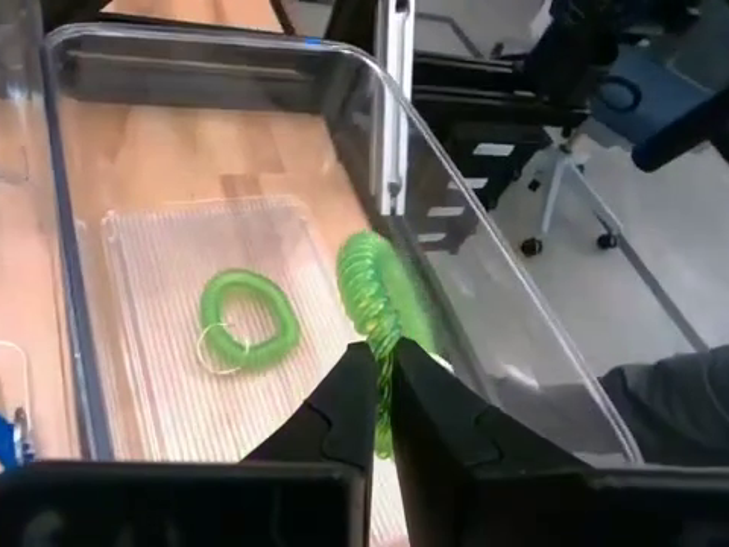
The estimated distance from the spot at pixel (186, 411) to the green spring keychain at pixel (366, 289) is 14.7cm.
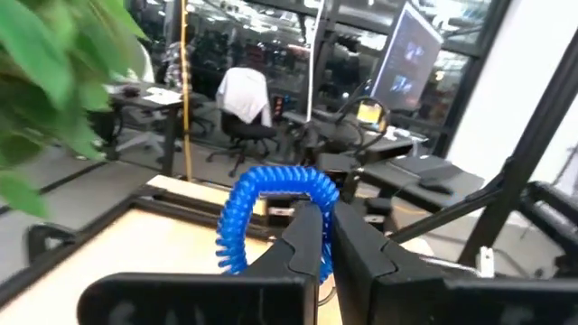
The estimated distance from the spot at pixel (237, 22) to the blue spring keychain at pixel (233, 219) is 363.4cm.
